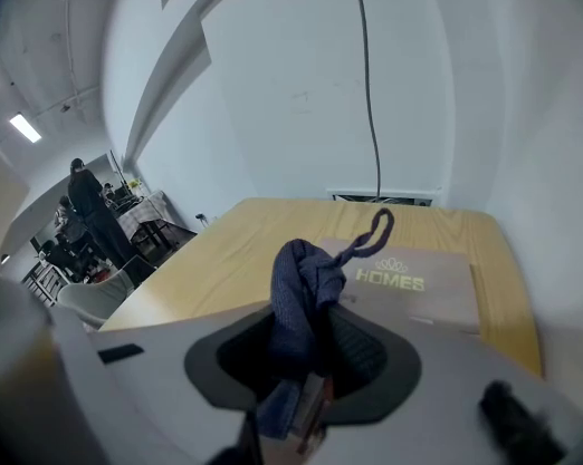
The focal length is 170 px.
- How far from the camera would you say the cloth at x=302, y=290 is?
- 102 millimetres.
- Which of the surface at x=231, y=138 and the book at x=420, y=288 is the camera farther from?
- The surface at x=231, y=138.
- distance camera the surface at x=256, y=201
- 475 millimetres.
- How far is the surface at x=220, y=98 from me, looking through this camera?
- 625 millimetres.
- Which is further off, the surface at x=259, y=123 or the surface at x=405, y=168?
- The surface at x=259, y=123.
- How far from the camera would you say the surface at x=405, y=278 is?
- 141 millimetres.
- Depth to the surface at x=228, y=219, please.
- 430 millimetres.
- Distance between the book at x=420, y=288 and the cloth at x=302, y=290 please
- 115 millimetres.
